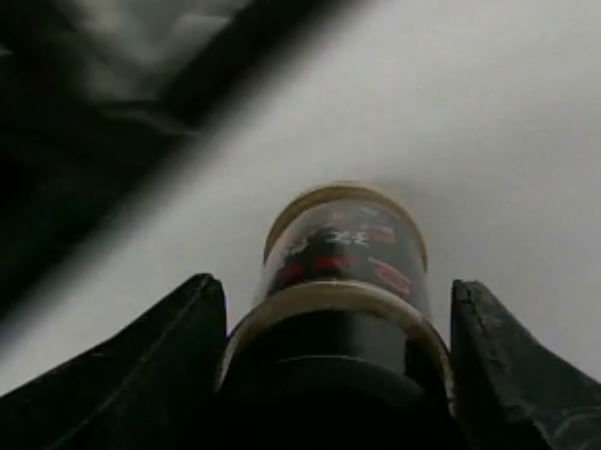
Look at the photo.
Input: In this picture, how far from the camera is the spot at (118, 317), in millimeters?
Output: 261
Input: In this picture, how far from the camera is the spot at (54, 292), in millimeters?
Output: 260
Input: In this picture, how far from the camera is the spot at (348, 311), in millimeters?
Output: 117
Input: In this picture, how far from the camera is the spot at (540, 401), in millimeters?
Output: 86
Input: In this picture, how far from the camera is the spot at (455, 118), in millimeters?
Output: 240
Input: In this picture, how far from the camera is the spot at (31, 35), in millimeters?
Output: 189
